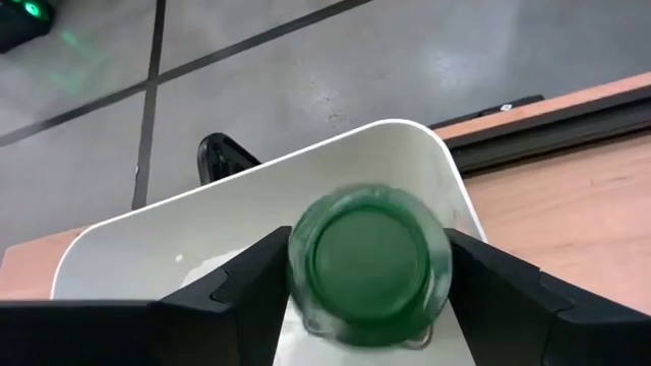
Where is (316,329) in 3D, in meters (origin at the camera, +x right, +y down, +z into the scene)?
(-0.003, 0.038, 0.086)

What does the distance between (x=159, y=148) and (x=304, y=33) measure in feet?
2.845

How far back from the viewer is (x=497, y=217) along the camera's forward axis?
0.187m

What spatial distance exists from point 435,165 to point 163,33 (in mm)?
2221

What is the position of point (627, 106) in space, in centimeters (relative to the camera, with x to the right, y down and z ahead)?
(16.0, -4.3, 17.4)

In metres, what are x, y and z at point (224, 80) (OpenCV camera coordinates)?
(-0.498, -0.505, 1.569)

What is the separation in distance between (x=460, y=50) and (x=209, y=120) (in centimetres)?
109.1

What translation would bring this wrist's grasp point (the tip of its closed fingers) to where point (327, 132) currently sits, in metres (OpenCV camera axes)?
(-0.015, -0.225, 1.153)

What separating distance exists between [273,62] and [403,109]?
0.677 m

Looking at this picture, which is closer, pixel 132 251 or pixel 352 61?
pixel 132 251

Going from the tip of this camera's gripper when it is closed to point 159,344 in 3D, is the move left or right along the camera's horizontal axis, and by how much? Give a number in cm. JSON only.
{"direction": "left", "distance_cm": 3.0}

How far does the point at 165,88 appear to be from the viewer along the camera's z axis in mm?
1695

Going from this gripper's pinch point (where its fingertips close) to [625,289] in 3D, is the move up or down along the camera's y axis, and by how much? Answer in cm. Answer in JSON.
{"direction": "down", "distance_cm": 3.1}

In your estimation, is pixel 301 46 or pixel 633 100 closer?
pixel 633 100

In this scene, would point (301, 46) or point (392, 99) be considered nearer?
point (392, 99)

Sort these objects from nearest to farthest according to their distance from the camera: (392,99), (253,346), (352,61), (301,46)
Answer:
(253,346), (392,99), (352,61), (301,46)

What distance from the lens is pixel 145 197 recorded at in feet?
4.743

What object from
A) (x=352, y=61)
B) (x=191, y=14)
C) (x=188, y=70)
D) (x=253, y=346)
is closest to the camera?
(x=253, y=346)

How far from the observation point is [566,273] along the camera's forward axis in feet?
0.548

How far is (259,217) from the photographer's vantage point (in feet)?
0.582

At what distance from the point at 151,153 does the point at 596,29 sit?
182.1 centimetres

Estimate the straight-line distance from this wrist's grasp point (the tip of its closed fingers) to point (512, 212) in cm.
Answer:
12.1

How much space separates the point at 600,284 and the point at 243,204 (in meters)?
0.183

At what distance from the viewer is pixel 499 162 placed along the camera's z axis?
188mm

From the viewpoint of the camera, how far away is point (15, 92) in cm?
220.1

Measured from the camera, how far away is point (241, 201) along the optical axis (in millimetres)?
167

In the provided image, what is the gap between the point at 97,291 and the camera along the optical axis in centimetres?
17.0
